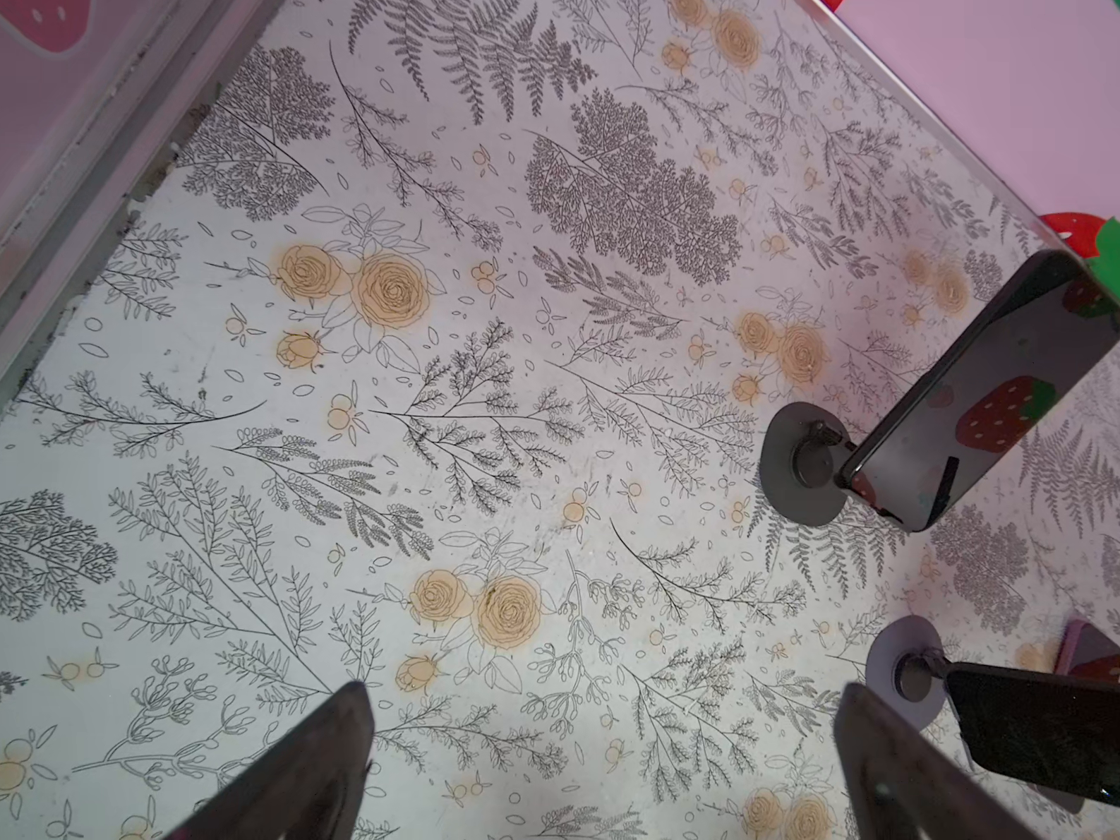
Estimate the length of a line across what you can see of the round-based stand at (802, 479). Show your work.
Physical span ≈ 8.0 cm
Edges: (798, 522), (810, 404)
Span in the image = √((810 − 798)² + (522 − 404)²) = 119 px
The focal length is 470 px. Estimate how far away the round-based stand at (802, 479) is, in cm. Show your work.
Depth = focal length × physical span / span in the image = 470 × 8.0 / 119 = 31.6 cm
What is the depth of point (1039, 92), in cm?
35.8
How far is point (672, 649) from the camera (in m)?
0.299
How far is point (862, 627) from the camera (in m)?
0.346
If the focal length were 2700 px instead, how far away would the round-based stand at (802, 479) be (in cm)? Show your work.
Depth = focal length × physical span / span in the image = 2700 × 8.0 / 119 = 181.5 cm
